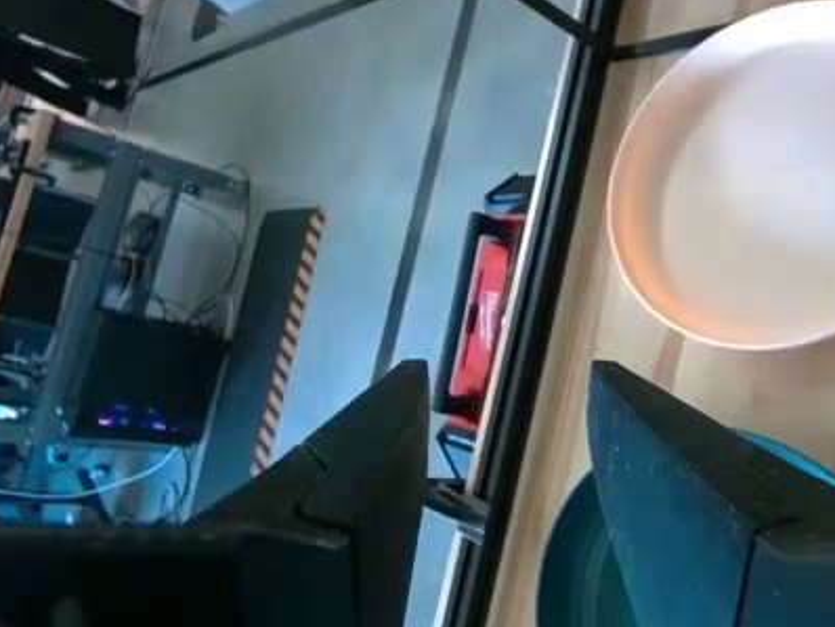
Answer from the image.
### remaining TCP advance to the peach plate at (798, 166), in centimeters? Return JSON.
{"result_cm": 25.9}

